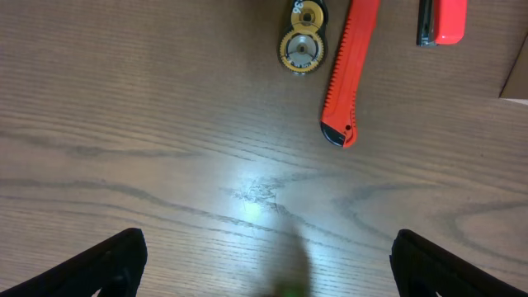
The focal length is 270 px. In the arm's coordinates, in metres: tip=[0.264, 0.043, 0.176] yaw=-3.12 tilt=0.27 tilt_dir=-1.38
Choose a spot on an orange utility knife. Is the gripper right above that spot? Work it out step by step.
Orange utility knife: at (338, 119)
Going straight down, the gripper lands at: (273, 147)
Error right in the image ≈ 0.063 m
Error up in the image ≈ 0.032 m
Image right, in the arm's axes = (cos(yaw), sin(yaw)) = (cos(-3.12), sin(-3.12)) = (-1.000, -0.022)
Image up, in the arm's axes = (-sin(yaw), cos(yaw)) = (0.022, -1.000)
Move = error right × image right + error up × image up = 0.063 × (-1.000, -0.022) + 0.032 × (0.022, -1.000) = (-0.062, -0.033) m
New position = tip + move = (0.264, 0.043) + (-0.062, -0.033) = (0.202, 0.010) m
Distance to move = √((-0.062)² + (-0.033)²) = 0.070 m
Lined up (within 0.02 m)? 0.070 ≥ 0.02, so no
